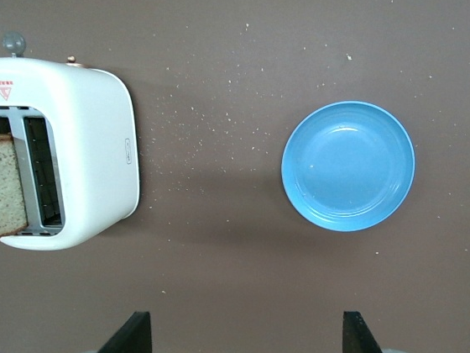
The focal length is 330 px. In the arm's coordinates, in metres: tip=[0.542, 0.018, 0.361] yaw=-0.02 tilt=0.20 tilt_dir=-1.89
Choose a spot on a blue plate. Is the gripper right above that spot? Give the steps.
Blue plate: at (348, 164)
Where the gripper would land: (275, 171)
Gap right in the image ≈ 0.114 m
Gap up in the image ≈ 0.012 m
Image right, in the arm's axes = (cos(yaw), sin(yaw)) = (cos(-0.02), sin(-0.02)) = (1.000, -0.020)
Image up, in the arm's axes = (-sin(yaw), cos(yaw)) = (0.020, 1.000)
Move = gap right · image right + gap up · image up = 0.114 · (1.000, -0.020) + 0.012 · (0.020, 1.000) = (0.114, 0.010) m
Target = tip + move = (0.542, 0.018) + (0.114, 0.010) = (0.656, 0.028) m
Distance to move = √(0.114² + 0.010²) = 0.114 m
Lined up (within 0.02 m)? 0.114 ≥ 0.02, so no
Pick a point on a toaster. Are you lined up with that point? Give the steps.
Toaster: at (67, 113)
Where the gripper would land: (275, 171)
Gap right in the image ≈ -0.221 m
Gap up in the image ≈ 0.098 m
Image right, in the arm's axes = (cos(yaw), sin(yaw)) = (cos(-0.02), sin(-0.02)) = (1.000, -0.020)
Image up, in the arm's axes = (-sin(yaw), cos(yaw)) = (0.020, 1.000)
Move = gap right · image right + gap up · image up = -0.221 · (1.000, -0.020) + 0.098 · (0.020, 1.000) = (-0.219, 0.102) m
Target = tip + move = (0.542, 0.018) + (-0.219, 0.102) = (0.323, 0.120) m
Distance to move = √((-0.219)² + 0.102²) = 0.242 m
Lined up (within 0.02 m)? 0.242 ≥ 0.02, so no
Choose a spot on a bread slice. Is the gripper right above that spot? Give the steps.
Bread slice: at (11, 204)
Where the gripper would land: (275, 171)
Gap right in the image ≈ -0.291 m
Gap up in the image ≈ 0.000 m
Image right, in the arm's axes = (cos(yaw), sin(yaw)) = (cos(-0.02), sin(-0.02)) = (1.000, -0.020)
Image up, in the arm's axes = (-sin(yaw), cos(yaw)) = (0.020, 1.000)
Move = gap right · image right + gap up · image up = -0.291 · (1.000, -0.020) + 0.000 · (0.020, 1.000) = (-0.291, 0.006) m
Target = tip + move = (0.542, 0.018) + (-0.291, 0.006) = (0.251, 0.024) m
Distance to move = √((-0.291)² + 0.006²) = 0.291 m
Lined up (within 0.02 m)? 0.291 ≥ 0.02, so no
